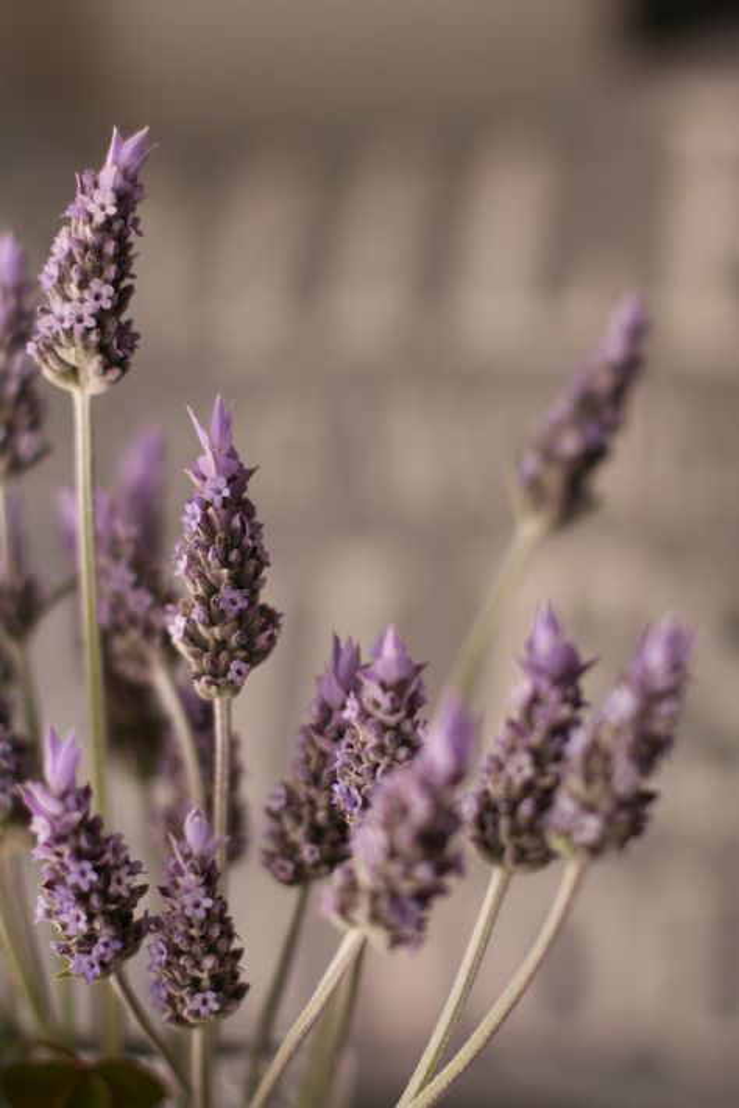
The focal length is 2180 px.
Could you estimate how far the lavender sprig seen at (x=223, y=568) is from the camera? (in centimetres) 28.5 cm
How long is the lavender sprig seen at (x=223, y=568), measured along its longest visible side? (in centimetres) 3.9 cm
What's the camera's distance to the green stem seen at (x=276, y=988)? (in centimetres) 35.7 cm
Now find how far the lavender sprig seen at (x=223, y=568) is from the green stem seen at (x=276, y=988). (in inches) 4.0 in
